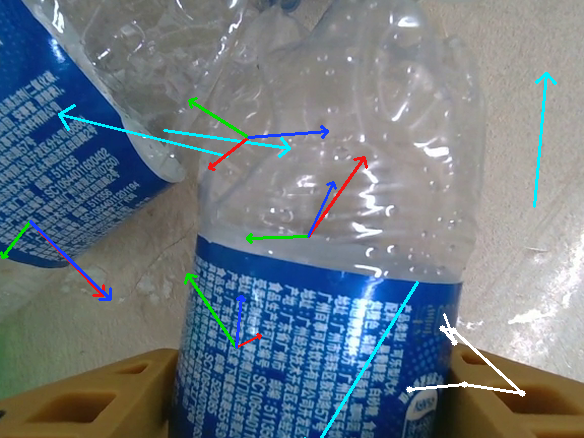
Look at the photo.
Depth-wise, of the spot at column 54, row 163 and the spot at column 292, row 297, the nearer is the spot at column 292, row 297.
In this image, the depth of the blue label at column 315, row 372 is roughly 5.8 cm.
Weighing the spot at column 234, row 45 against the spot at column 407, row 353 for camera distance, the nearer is the spot at column 407, row 353.
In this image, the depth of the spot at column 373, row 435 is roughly 6.0 cm.
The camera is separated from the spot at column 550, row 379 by 6.8 cm.
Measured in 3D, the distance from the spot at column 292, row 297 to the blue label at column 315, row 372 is 1.2 cm.
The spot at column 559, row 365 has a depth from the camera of 11.0 cm.
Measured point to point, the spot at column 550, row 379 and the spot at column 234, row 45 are 9.4 cm apart.
